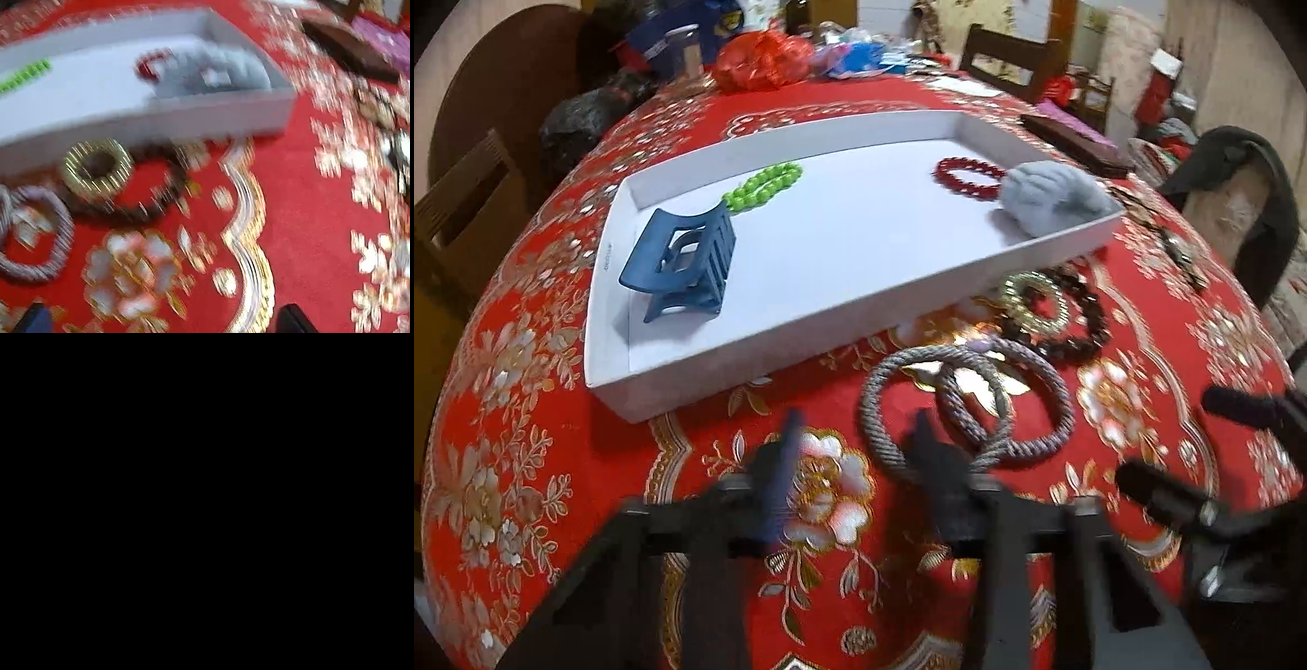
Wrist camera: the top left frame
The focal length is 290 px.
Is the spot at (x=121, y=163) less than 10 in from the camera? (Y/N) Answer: Y
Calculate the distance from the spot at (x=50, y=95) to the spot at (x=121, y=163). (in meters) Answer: 0.14
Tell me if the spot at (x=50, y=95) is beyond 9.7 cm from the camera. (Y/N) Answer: Y
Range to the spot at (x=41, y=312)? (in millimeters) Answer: 83
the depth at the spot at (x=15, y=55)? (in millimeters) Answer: 285
